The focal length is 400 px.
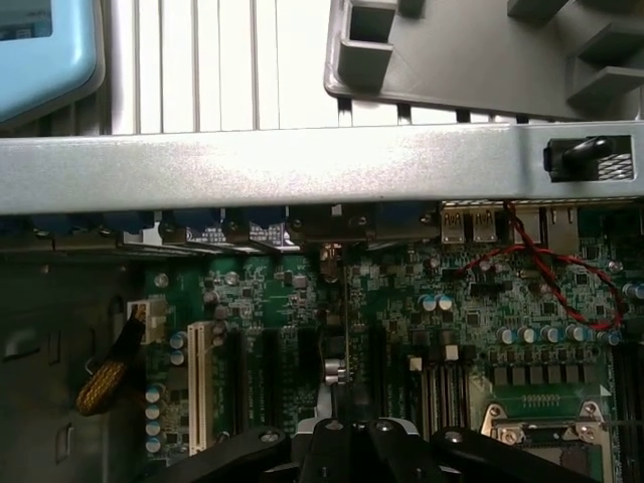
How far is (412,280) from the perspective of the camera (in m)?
0.235

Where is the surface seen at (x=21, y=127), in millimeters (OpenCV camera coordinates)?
(-191, -76, 250)

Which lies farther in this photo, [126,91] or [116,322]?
[126,91]

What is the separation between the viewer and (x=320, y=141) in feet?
0.280

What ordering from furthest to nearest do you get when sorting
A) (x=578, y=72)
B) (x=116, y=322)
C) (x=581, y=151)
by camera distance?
(x=578, y=72)
(x=116, y=322)
(x=581, y=151)

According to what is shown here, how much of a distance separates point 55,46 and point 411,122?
0.216 meters

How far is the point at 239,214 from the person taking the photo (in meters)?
0.123

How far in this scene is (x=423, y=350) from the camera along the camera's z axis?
229 mm

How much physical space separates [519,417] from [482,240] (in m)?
0.106

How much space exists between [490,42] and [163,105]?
0.218m

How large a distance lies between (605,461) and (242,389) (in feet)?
0.705

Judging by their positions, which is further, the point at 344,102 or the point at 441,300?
the point at 344,102

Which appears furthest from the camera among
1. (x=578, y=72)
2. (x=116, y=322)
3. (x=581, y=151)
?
(x=578, y=72)

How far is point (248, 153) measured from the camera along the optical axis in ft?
0.279

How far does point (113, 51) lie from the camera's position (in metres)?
0.259

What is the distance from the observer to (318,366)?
231mm

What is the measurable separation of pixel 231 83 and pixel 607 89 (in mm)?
232

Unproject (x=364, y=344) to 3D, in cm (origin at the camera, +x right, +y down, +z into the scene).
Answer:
(2.6, 5.8, 23.2)

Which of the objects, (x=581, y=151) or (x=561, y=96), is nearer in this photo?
(x=581, y=151)

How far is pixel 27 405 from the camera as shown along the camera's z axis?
0.493ft

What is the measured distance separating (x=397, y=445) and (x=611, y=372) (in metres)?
0.205

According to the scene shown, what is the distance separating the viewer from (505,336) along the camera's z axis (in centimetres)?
23.0

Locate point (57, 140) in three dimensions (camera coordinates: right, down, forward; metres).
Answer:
(-0.057, -0.023, 0.085)
